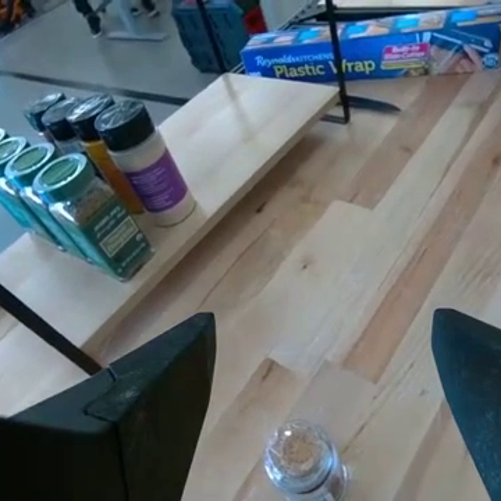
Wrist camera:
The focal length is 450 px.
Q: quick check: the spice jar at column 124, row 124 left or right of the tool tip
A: left
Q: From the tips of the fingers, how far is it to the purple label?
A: 322 mm
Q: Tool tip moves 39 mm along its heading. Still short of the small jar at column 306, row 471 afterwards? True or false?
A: true
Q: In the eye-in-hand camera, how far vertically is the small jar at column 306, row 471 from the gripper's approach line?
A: down: 137 mm
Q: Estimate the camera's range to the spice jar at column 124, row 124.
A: 361 mm
